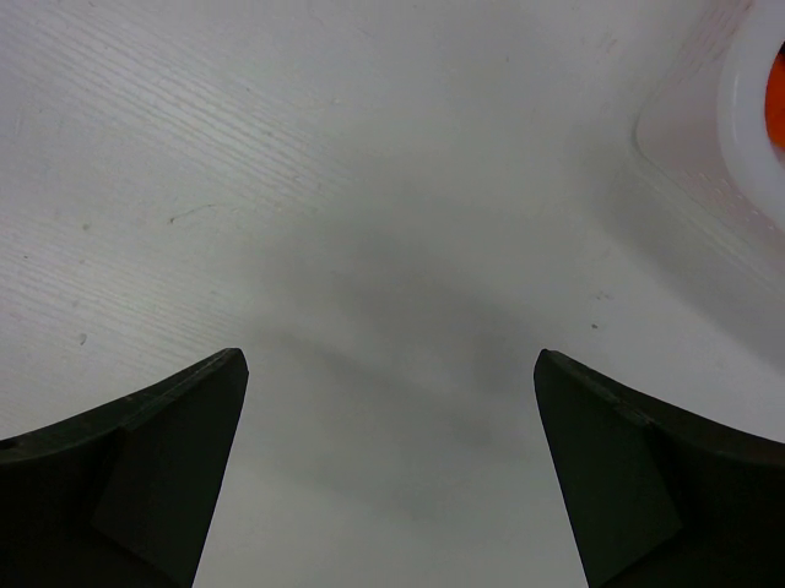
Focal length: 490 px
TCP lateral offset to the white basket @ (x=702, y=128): right: 11.1 cm
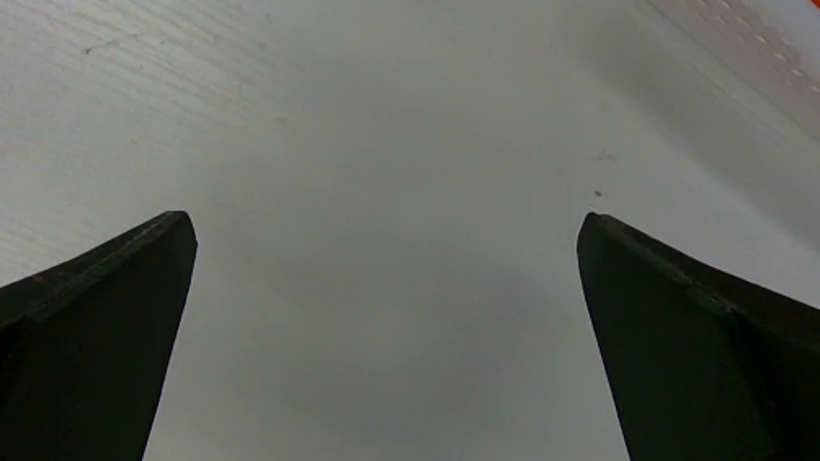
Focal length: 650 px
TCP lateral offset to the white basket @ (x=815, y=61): right: 12.9 cm
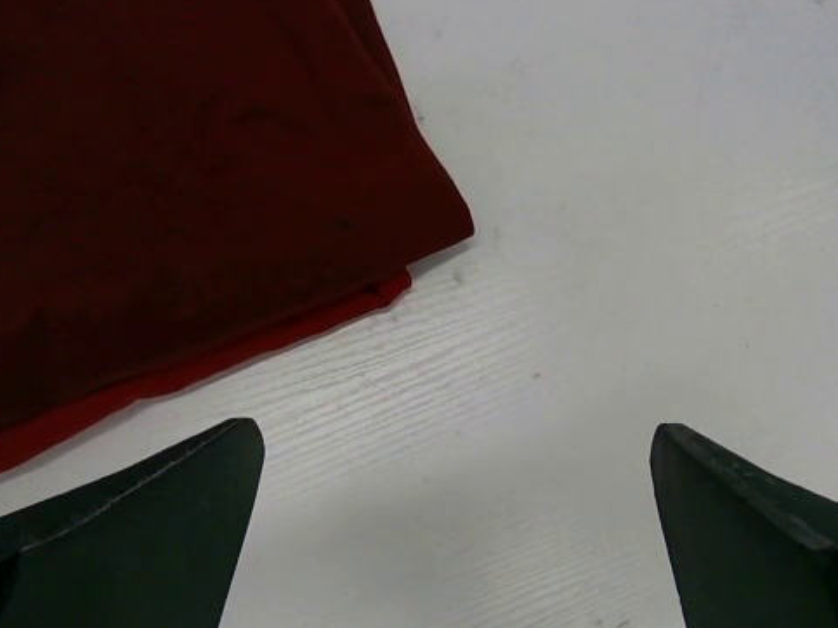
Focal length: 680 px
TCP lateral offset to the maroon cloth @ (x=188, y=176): left: 11.9 cm
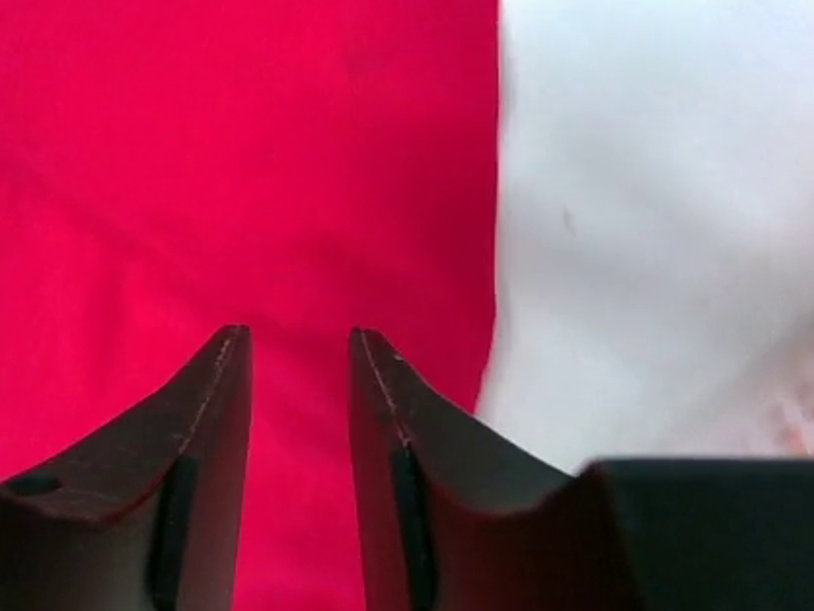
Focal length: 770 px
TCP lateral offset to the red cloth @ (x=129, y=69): left: 4.5 cm
